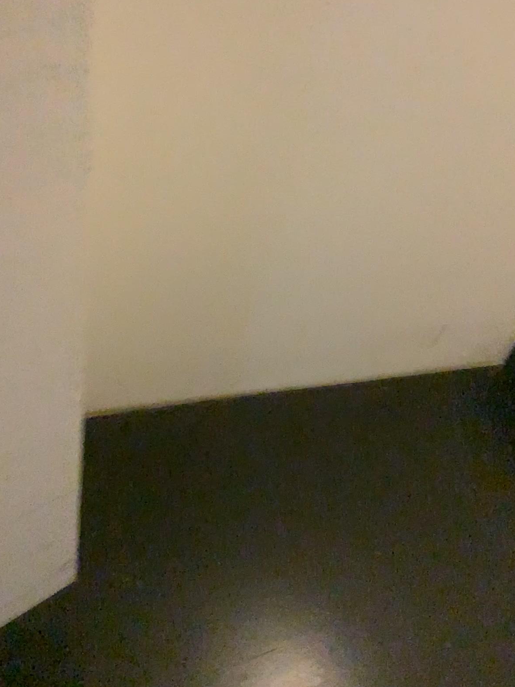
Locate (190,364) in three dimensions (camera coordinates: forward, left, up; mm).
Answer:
(1534, 148, -47)

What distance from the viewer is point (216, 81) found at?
1.05 m

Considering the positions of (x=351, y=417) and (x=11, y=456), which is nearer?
(x=11, y=456)

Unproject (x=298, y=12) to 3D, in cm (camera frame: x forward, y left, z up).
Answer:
(100, -6, 47)

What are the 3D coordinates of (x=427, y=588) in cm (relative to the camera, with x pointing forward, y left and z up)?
(141, -34, -50)

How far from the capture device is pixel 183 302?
4.53 ft

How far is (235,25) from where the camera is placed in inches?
39.0

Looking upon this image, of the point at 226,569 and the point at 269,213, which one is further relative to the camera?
the point at 226,569

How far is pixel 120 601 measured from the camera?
4.18 feet

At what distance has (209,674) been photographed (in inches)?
48.1

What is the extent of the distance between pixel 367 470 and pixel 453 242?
541 millimetres

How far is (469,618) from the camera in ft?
4.54

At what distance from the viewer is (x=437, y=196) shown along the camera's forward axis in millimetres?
1356

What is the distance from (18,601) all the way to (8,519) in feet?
0.87

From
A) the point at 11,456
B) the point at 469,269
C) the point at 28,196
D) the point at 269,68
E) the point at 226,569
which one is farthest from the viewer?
the point at 469,269

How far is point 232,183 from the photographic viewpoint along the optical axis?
1202mm

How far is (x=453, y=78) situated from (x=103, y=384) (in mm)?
892

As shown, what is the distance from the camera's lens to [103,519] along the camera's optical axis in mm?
1377

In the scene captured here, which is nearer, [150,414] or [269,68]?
[269,68]

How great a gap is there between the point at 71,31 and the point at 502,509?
1372 millimetres

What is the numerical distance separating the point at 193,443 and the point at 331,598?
44 centimetres

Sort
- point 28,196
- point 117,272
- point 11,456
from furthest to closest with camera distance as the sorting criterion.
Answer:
1. point 117,272
2. point 11,456
3. point 28,196

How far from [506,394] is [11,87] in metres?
1.58
